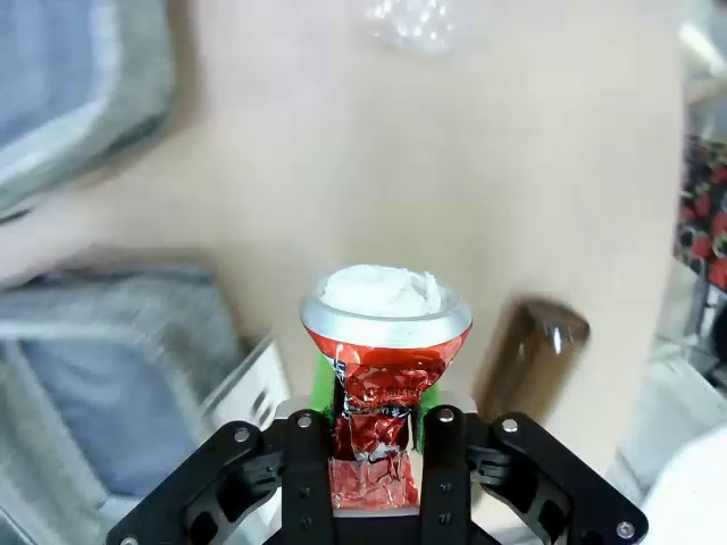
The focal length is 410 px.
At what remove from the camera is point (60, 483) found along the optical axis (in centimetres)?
28.3

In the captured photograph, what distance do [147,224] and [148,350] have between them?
3.78 inches

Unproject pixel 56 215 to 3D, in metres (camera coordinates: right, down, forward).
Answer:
(-0.202, -0.043, 0.217)

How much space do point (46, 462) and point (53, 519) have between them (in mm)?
56

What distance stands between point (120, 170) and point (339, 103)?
0.134m

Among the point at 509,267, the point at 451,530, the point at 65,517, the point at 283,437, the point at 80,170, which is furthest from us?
the point at 65,517

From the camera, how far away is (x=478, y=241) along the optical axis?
0.796ft

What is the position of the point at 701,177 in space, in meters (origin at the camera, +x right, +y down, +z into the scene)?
(0.701, -0.214, 0.640)

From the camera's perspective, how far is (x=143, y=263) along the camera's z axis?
0.770ft

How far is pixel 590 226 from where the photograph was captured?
0.791 feet

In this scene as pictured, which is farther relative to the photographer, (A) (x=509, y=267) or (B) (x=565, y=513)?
(A) (x=509, y=267)

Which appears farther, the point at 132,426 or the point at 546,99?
the point at 132,426

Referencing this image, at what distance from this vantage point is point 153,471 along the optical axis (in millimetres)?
310

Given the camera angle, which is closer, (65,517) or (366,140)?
(366,140)

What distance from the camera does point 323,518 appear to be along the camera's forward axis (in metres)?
0.081

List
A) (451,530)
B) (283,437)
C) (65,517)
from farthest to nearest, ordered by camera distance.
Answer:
(65,517) → (283,437) → (451,530)

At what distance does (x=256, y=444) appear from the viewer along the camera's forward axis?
10.3 centimetres

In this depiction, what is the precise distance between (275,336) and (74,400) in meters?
0.192

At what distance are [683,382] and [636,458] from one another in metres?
0.349

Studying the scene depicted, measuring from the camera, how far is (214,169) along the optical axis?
0.215m

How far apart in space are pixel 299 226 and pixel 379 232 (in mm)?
46

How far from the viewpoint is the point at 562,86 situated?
0.203m

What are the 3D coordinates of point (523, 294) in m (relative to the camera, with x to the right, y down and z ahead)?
(0.105, 0.009, 0.260)
